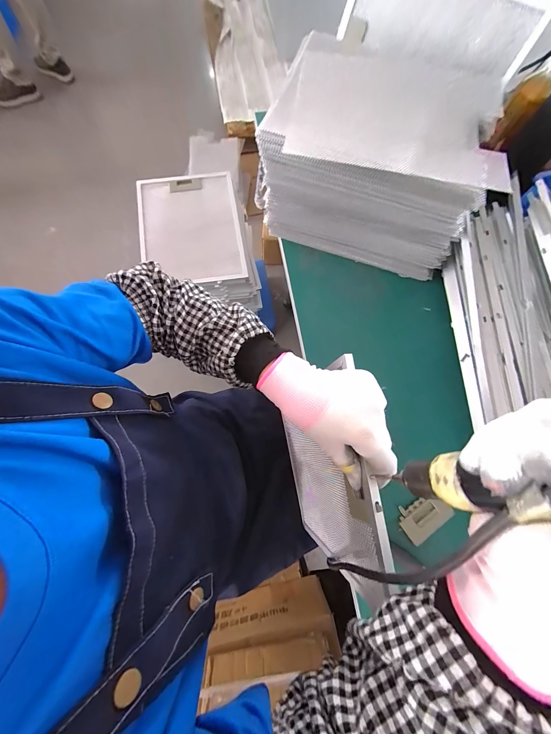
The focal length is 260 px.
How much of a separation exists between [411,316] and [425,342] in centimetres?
6.2

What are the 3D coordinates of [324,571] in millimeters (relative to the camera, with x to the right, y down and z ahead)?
(161, 680, 849)

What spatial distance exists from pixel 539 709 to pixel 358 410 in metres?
0.172

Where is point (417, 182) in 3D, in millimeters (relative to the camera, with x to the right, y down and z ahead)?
(207, -270, 385)

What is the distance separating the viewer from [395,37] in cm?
50.5

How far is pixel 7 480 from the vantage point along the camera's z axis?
151 mm

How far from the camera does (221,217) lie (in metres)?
0.793

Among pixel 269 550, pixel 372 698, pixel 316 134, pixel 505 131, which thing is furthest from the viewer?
pixel 505 131

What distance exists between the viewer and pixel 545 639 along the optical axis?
0.129 m

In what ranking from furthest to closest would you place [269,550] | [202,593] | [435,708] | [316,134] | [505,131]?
[505,131]
[269,550]
[316,134]
[202,593]
[435,708]

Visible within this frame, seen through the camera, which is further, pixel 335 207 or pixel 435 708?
pixel 335 207

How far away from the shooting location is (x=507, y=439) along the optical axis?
0.449 ft

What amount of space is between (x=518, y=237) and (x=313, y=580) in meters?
0.974

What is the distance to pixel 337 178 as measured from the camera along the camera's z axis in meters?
0.415

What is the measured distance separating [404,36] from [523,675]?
2.858ft

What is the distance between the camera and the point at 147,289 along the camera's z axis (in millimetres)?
290

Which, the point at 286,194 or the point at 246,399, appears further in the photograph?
the point at 246,399

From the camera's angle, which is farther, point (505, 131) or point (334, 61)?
point (505, 131)

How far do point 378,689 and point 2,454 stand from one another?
29.6 centimetres

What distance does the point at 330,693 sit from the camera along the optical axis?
0.195m

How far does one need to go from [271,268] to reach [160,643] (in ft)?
4.927

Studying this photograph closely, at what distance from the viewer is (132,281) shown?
11.36 inches

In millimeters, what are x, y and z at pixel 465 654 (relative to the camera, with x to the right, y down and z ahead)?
(104, 158, 141)
